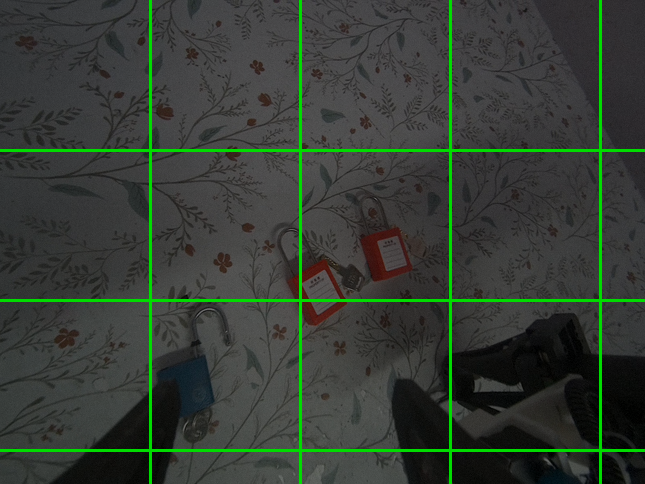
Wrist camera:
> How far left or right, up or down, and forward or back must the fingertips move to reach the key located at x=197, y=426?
Looks like 67 millimetres to the left, 127 millimetres down and 66 millimetres forward.
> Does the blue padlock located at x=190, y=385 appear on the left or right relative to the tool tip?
That's left.
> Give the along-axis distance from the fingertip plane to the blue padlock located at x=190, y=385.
Close to 80 millimetres.
